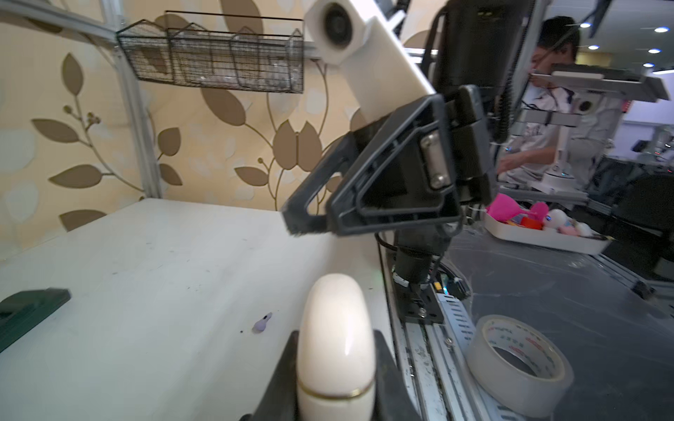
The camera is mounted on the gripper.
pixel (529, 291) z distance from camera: 17.8 inches
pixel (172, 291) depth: 15.5 inches
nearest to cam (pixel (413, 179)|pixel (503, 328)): pixel (413, 179)
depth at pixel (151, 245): 19.8 inches
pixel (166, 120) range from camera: 27.9 inches
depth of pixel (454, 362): 12.3 inches
